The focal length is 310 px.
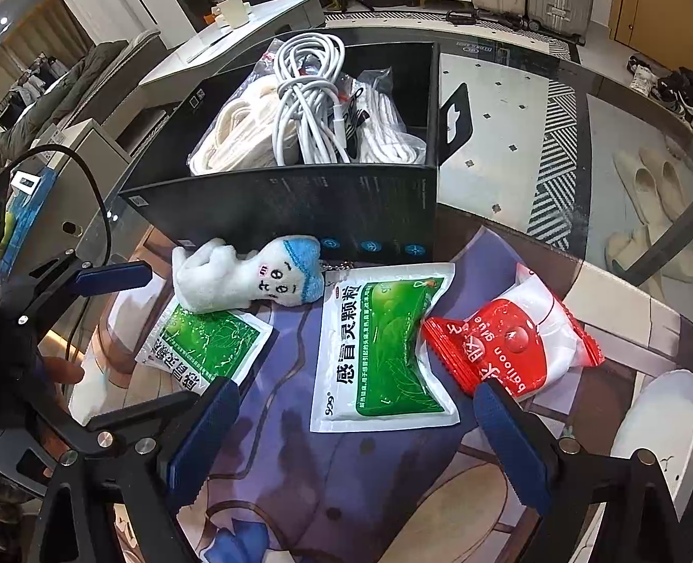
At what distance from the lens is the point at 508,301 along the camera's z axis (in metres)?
0.12

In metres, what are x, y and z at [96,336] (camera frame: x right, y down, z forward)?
(-0.220, 0.044, 0.204)

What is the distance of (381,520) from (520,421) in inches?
3.50

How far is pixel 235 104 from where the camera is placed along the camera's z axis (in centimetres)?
16.5

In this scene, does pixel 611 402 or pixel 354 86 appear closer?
pixel 611 402

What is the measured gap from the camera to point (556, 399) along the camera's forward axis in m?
0.12

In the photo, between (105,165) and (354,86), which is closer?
(354,86)

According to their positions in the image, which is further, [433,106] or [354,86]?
[354,86]

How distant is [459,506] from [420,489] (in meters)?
0.02

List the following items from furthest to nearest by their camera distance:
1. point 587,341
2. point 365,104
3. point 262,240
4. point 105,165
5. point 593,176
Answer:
point 593,176
point 105,165
point 262,240
point 365,104
point 587,341

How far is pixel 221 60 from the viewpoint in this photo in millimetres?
668

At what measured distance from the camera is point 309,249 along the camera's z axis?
5.83 inches

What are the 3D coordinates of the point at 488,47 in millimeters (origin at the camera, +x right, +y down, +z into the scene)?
(160, -274, 255)

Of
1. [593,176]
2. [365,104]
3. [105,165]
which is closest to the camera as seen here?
[365,104]

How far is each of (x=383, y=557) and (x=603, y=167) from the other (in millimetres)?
981

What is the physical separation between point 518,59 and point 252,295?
1.232ft

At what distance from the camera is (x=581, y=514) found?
3.7cm

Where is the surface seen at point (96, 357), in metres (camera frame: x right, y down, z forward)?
(-0.214, 0.060, 0.196)

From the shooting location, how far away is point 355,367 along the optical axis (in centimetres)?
14.0

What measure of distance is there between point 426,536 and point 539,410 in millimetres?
81

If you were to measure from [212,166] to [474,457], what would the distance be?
21.5 cm

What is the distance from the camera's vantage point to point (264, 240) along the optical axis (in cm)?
17.0

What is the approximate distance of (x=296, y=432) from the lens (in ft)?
0.45
